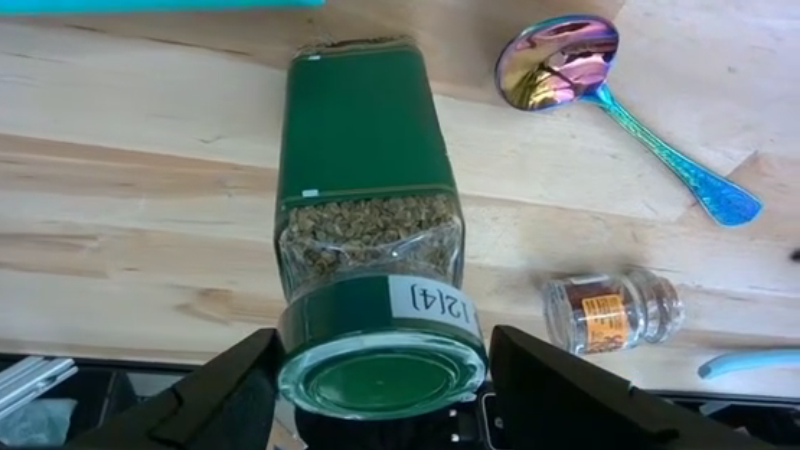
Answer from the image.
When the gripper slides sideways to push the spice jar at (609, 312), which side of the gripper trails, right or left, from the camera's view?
Left
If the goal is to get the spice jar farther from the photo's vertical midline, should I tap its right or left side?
Left
